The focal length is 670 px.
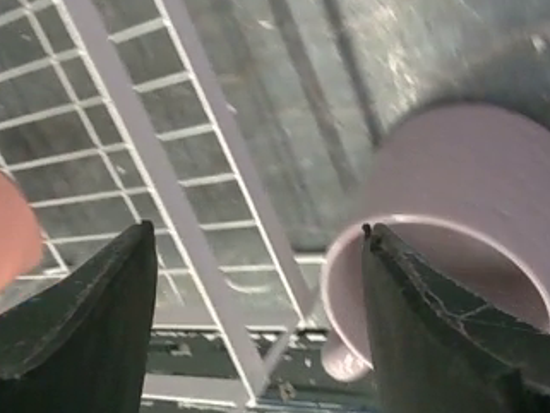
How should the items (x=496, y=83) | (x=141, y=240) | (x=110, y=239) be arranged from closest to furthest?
1. (x=141, y=240)
2. (x=496, y=83)
3. (x=110, y=239)

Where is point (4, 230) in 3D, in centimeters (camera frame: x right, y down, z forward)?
(-15.8, 1.4, 38.8)

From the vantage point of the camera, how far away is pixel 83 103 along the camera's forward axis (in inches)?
15.69

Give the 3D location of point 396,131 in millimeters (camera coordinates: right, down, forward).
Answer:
(56, -35, 310)

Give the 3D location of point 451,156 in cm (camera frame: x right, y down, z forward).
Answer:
(6.8, -1.9, 26.0)

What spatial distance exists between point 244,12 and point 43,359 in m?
0.27

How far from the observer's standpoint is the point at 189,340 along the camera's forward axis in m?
0.48

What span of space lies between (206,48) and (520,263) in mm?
191

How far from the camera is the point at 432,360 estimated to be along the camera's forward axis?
8.8cm

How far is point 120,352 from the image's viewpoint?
10.7cm

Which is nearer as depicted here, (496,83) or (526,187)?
(526,187)

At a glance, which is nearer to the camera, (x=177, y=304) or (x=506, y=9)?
(x=506, y=9)

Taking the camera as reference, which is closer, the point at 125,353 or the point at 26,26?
the point at 125,353

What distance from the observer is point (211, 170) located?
38.5 cm

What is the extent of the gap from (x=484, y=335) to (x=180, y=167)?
318 millimetres

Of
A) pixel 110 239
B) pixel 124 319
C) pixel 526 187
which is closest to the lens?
pixel 124 319

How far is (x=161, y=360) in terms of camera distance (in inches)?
19.90

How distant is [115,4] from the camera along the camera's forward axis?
0.35 meters

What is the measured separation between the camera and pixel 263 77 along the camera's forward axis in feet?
1.10

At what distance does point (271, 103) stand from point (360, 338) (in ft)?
0.42

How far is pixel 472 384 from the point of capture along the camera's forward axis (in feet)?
0.24

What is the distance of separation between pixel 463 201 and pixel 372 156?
0.10m

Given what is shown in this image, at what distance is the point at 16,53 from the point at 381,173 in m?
0.25
